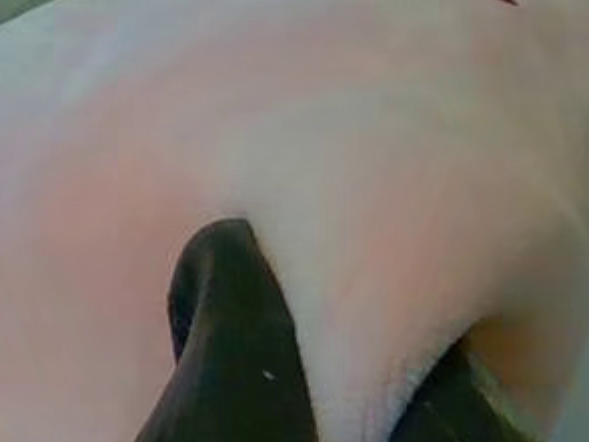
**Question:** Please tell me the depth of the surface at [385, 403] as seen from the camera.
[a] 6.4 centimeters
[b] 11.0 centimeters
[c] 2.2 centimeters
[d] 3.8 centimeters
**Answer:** a

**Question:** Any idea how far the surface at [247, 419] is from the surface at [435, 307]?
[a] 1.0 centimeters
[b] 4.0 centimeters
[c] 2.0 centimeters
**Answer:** c

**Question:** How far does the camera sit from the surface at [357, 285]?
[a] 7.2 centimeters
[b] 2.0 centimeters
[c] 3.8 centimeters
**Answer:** a

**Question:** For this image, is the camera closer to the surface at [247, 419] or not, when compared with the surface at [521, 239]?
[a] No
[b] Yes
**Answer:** b

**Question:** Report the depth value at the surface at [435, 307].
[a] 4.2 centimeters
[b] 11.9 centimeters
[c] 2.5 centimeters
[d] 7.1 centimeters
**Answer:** d

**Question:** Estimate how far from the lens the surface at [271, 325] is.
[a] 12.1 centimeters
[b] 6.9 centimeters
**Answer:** b

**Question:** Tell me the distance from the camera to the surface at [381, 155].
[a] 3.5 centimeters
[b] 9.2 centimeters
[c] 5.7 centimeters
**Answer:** b

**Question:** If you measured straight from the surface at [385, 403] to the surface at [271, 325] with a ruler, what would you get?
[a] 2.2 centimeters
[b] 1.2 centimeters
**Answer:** b

